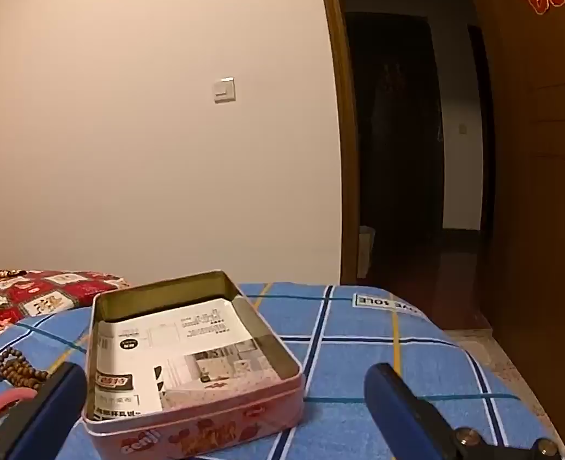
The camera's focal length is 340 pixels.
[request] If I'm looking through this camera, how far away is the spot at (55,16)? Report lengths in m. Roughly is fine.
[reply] 1.2
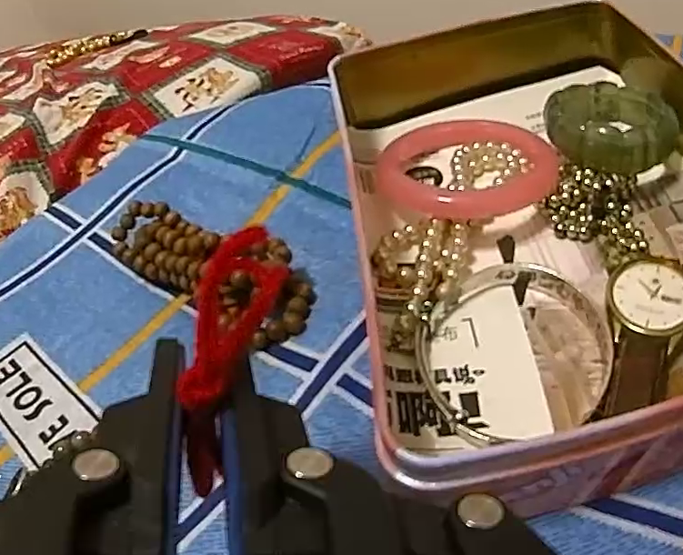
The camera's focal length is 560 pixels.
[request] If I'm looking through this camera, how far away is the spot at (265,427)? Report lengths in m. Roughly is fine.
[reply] 0.1
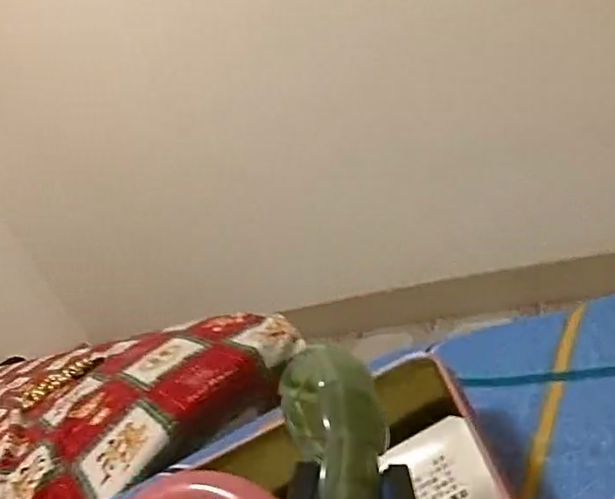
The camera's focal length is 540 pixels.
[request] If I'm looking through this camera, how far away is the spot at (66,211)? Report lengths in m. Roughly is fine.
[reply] 1.9
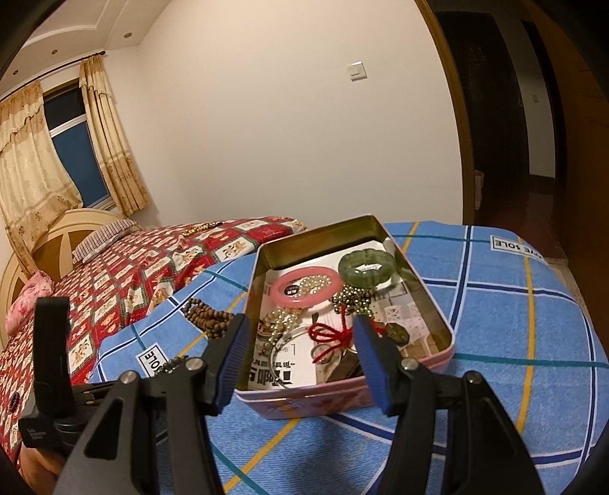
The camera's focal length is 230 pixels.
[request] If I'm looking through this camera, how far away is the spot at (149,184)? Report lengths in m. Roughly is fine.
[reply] 1.9
